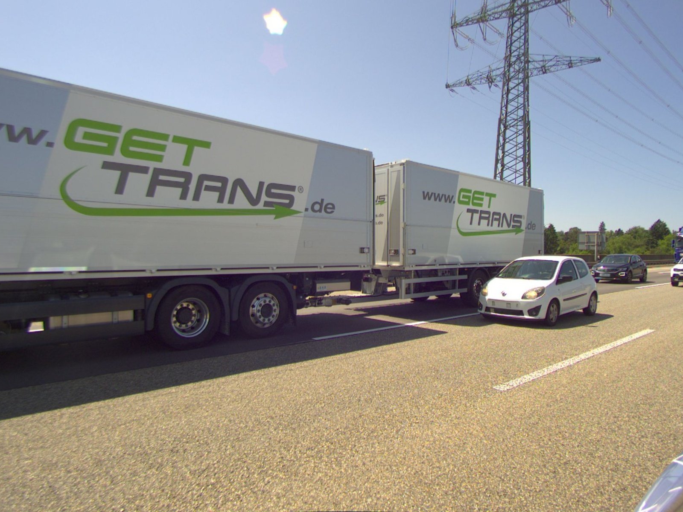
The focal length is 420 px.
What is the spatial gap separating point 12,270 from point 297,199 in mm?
4347

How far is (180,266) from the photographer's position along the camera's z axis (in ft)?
21.3

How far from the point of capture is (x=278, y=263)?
299 inches

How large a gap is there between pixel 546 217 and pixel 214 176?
11977 mm

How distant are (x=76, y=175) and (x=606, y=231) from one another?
45.7m

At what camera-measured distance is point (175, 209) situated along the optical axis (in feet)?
21.1

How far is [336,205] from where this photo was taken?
854 centimetres

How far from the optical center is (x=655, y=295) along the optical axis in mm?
15113

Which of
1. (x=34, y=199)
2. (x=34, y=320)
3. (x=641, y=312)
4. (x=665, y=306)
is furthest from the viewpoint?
(x=665, y=306)

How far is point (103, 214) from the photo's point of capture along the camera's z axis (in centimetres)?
584

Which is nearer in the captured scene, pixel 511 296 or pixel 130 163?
pixel 130 163

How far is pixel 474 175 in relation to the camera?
38.1 ft

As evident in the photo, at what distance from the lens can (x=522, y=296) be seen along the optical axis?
8.95m

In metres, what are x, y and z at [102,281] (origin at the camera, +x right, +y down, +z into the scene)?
(-3.57, 0.37, 6.40)

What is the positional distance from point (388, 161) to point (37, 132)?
7.08 m

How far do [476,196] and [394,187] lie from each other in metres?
3.03

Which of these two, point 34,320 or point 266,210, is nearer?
point 34,320

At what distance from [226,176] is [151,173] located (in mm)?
1175

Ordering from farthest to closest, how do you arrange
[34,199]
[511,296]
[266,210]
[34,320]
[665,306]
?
[665,306]
[511,296]
[266,210]
[34,320]
[34,199]

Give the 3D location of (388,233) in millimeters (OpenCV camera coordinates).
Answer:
(1138, -522, 10268)

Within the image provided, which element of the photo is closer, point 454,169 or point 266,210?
point 266,210

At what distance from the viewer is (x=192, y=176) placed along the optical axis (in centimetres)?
662

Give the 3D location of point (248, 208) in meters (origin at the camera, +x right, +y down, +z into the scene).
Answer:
(-1.61, -0.80, 7.36)
